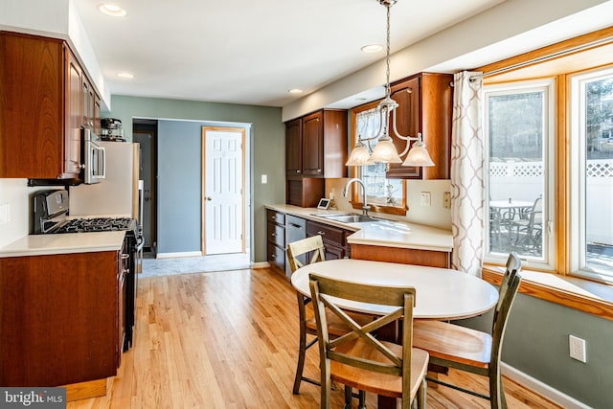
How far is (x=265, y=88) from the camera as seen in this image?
438 centimetres

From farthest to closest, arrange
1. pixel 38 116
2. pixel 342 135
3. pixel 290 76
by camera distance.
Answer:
pixel 342 135 > pixel 290 76 > pixel 38 116

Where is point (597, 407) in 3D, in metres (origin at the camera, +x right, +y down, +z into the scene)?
(1.50, 1.05, 1.98)

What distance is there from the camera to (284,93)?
15.2 feet

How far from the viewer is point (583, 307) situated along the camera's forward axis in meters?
2.03

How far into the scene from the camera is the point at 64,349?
2.20m

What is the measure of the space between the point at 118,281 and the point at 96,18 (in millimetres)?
1688

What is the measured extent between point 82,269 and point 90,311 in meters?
0.25

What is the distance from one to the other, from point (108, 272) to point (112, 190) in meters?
1.85

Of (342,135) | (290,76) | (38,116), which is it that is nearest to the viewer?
(38,116)

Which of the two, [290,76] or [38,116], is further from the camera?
[290,76]

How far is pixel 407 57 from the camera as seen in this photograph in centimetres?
296

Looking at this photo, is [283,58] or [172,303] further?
[172,303]

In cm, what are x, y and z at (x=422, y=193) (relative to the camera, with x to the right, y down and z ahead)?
(104, -10, 343)

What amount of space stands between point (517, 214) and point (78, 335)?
295 cm

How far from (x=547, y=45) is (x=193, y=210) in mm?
5376

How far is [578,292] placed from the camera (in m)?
2.10

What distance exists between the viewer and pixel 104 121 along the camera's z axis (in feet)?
14.1

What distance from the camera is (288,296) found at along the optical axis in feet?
13.8

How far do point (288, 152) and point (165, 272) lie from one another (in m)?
2.40

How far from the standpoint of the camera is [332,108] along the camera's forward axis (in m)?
4.50

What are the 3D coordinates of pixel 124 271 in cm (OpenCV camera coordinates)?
(-128, 47, 269)

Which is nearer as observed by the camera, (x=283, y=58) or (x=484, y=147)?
(x=484, y=147)
